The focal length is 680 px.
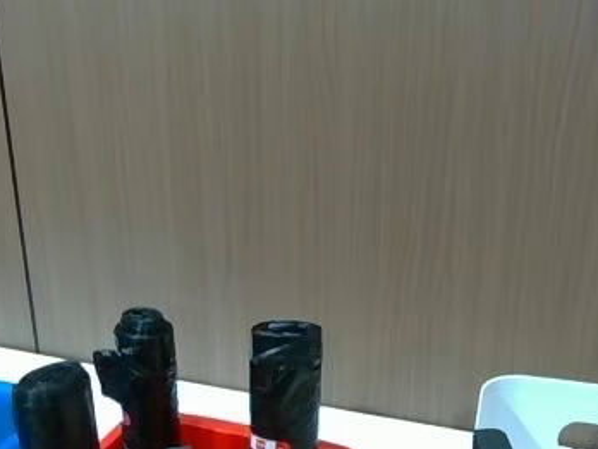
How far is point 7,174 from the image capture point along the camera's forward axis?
2.287ft

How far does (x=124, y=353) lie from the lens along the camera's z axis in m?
0.444

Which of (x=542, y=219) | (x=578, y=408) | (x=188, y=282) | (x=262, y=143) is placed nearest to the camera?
(x=578, y=408)

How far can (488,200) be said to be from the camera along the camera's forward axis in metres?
0.547

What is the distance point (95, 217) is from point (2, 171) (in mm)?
112

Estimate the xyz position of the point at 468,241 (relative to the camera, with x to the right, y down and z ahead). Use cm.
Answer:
(14.2, 1.5, 56.2)

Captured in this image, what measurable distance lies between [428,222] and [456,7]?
172 mm

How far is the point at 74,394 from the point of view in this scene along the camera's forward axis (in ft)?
1.184

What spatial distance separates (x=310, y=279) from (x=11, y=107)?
340 mm

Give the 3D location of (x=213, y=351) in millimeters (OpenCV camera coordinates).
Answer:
(-85, 128, 677)

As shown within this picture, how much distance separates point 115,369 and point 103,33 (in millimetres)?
325

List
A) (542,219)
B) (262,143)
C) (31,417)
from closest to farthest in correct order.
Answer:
(31,417) < (542,219) < (262,143)

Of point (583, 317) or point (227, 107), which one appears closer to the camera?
point (583, 317)

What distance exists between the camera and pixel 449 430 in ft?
1.995

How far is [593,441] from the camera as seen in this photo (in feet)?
1.877

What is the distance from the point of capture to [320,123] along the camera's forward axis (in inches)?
22.69

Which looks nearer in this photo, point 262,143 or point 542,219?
point 542,219

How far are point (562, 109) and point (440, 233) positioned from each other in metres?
0.137

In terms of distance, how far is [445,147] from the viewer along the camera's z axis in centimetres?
54.8

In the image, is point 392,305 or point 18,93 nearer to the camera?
point 392,305

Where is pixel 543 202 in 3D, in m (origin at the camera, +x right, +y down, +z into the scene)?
(0.195, -0.018, 0.533)

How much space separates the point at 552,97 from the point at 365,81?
0.481 feet

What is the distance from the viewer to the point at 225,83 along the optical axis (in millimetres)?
596
